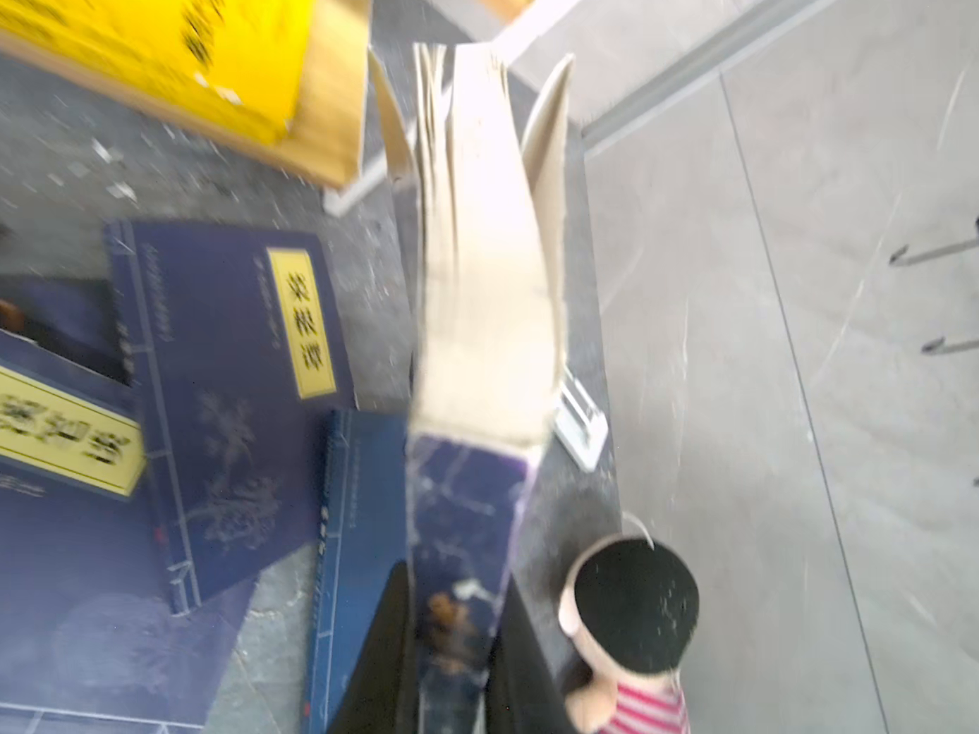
Q: Would the navy book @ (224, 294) mostly fit inside a crop of the image's right half?
A: no
Q: Would a gripper nudging the navy book straight to the image's vertical midline push it left or right?
A: right
